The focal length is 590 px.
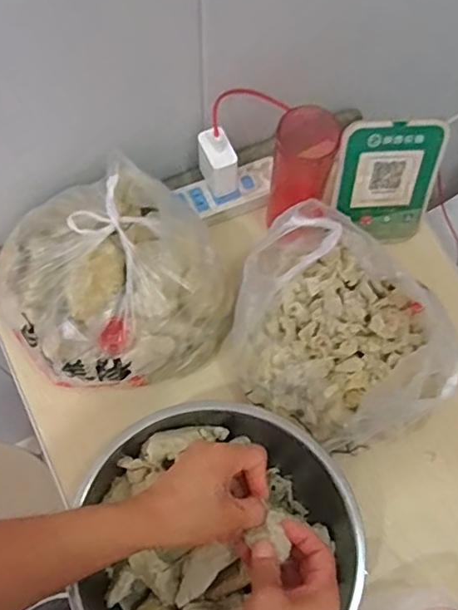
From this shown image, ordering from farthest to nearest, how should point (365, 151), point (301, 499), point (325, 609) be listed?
point (365, 151) > point (301, 499) > point (325, 609)

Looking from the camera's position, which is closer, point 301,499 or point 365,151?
point 301,499

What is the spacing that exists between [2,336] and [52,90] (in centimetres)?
27.7

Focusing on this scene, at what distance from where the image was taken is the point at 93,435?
26.82 inches

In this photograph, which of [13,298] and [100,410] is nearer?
[13,298]

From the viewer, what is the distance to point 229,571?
524 mm

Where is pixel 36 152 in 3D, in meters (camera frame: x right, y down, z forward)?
(-0.217, -0.164, 0.697)

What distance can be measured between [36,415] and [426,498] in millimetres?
458

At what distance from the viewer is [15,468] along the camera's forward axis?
98.4cm

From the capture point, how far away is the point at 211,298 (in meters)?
0.634

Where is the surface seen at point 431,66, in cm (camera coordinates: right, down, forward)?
(28.6, -32.6, 90.2)

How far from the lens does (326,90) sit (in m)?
0.841

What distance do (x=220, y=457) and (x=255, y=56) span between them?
0.473 metres

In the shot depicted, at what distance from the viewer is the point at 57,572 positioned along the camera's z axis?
396 mm

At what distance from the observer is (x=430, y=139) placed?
0.671m

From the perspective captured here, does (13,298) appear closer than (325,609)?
No

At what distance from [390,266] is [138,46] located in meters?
0.335

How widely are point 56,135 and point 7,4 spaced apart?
0.161 metres

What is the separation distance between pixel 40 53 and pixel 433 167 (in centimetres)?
42.6

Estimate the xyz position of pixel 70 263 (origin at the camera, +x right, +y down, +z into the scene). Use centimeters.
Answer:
(-16.0, -3.7, 60.8)

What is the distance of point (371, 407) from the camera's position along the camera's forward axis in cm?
59.6

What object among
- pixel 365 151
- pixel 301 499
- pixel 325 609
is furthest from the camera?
pixel 365 151

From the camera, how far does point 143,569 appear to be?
514 mm
